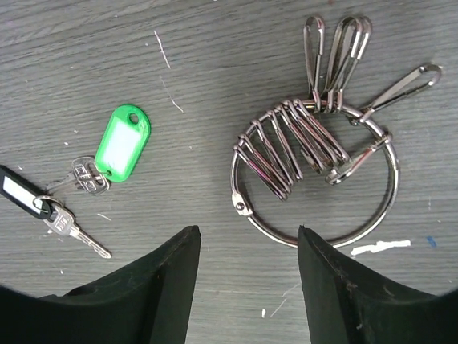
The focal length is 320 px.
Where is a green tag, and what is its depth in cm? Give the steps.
Pixel: (127, 132)
Edge pixels: (104, 135), (141, 151)
Apparent size = √((141 − 104)² + (151 − 135)²) = 40 px
True size ≈ 2.3 cm
Depth = focal length × true size ÷ apparent size = 320 × 2.3 ÷ 40 = 18.4 cm
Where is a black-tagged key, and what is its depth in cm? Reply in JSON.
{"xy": [20, 192], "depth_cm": 20.6}
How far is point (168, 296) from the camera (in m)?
0.097
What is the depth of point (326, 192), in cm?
16.4
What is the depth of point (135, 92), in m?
0.161
